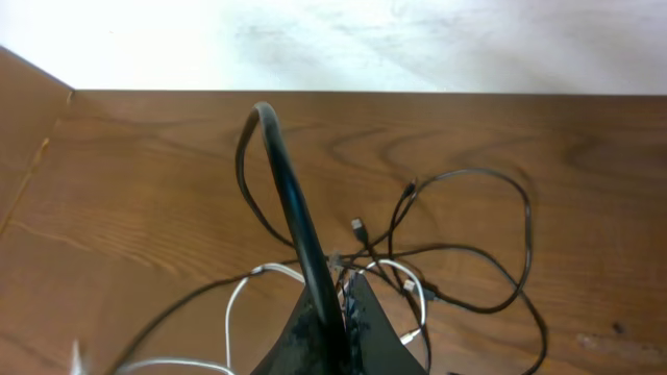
**Question:** Compute the depth of the spot at (294, 35) in camera coordinates. Use a full sentence.
**Answer:** The estimated depth of the spot at (294, 35) from the camera is 46.6 centimeters.

**Question:** Give me the range from the camera to the spot at (256, 88). Use a full sentence.
**Answer:** The distance between the lens and the spot at (256, 88) is 62.6 centimeters.

**Question:** Find the real distance, not the image one, between the spot at (153, 327) and the spot at (425, 99). Use a full sentence.
**Answer:** In the real scene, the spot at (153, 327) and the spot at (425, 99) are separated by 56.2 centimeters, point to point.

**Question:** Estimate the camera's range to the spot at (140, 154). Use a full sentence.
**Answer:** Relative to the camera, the spot at (140, 154) sits at a depth of 68.2 centimeters.

